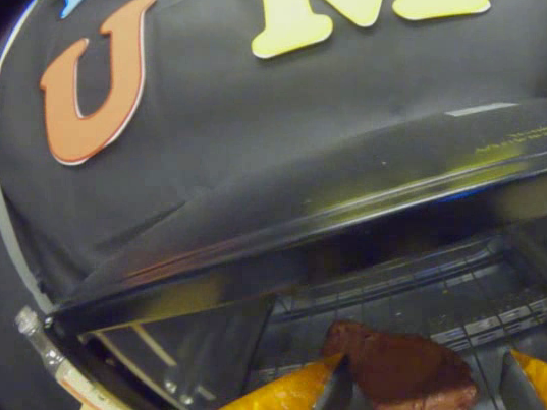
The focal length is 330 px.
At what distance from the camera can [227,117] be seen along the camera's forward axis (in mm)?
469

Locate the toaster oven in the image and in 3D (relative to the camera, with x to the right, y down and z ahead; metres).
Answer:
(422,268), at (0.139, 0.069, 0.282)

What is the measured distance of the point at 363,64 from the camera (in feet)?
1.35

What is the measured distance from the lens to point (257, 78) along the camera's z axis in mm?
451

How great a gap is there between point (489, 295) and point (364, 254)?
0.19 meters

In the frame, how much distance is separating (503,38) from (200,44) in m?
0.47

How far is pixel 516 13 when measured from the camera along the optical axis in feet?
1.05

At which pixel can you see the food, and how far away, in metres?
(412, 384), 0.133 metres

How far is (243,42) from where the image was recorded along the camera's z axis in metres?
0.45

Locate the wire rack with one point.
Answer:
(473, 308)

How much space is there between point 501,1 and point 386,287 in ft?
1.68

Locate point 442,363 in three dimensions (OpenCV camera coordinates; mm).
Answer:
(79, 96, 134)

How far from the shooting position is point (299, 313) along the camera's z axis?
28.7 cm

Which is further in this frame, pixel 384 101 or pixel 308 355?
pixel 384 101

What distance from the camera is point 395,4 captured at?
382 millimetres

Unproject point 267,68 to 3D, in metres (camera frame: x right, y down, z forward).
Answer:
(-0.031, -0.222, 0.445)

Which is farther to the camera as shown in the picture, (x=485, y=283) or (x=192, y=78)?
(x=192, y=78)

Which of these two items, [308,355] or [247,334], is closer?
[308,355]

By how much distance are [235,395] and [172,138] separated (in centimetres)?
41.5

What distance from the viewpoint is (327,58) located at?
0.42 meters
